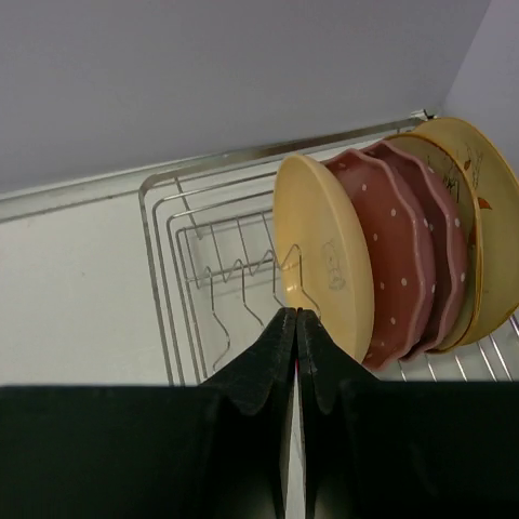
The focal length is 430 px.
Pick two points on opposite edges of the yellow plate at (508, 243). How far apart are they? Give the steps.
Real size ≈ 15.7 cm
Edges: (459, 119), (510, 316)
Size in the image = √((510 - 459)² + (316 - 119)²) = 203 px
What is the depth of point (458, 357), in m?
0.452
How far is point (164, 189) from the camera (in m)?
0.528
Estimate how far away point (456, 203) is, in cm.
31.2
